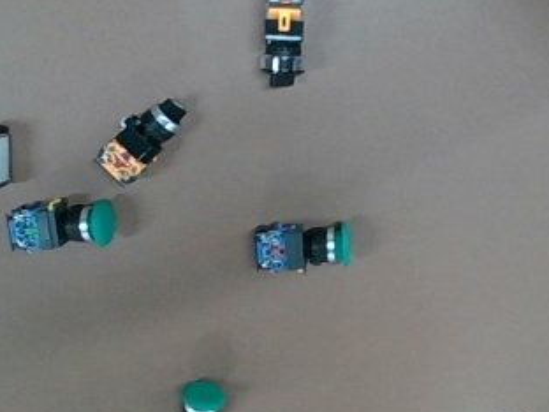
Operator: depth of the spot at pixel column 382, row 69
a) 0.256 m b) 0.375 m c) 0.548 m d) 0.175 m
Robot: c) 0.548 m
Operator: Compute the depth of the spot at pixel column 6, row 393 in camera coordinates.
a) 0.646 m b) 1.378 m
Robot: a) 0.646 m
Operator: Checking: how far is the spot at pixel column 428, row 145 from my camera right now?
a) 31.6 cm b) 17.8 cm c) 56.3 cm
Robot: c) 56.3 cm
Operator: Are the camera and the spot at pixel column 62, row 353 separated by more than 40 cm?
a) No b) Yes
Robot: b) Yes
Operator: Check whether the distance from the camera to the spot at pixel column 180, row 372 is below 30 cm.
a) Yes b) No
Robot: b) No
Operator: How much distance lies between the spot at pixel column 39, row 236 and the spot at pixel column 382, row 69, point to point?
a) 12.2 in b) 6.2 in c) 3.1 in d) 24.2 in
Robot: a) 12.2 in
